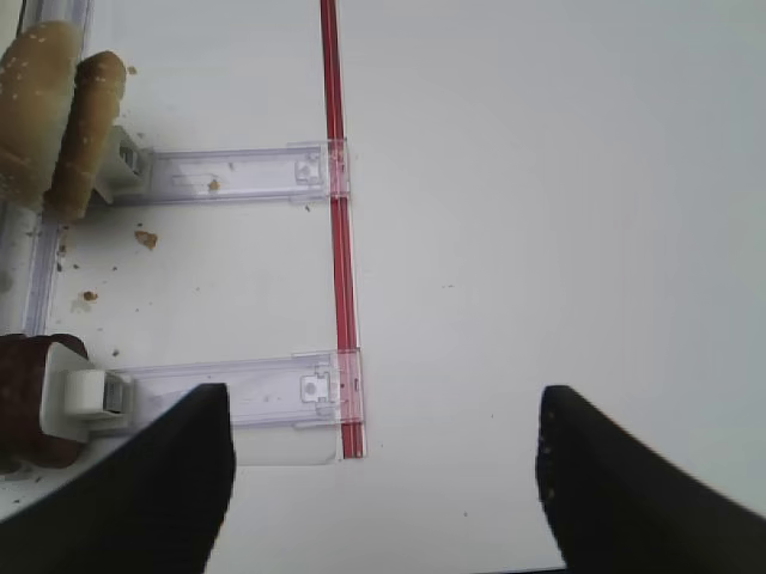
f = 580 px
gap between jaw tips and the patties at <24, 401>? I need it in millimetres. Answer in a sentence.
Distance is 197mm.
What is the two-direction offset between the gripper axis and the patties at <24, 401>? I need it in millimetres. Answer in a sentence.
Shift 150mm to the left and 67mm down.
